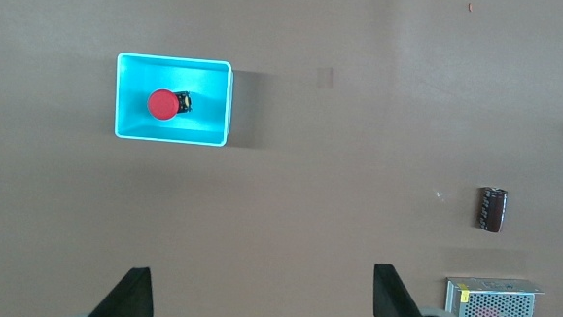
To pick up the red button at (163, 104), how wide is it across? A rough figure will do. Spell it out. four centimetres
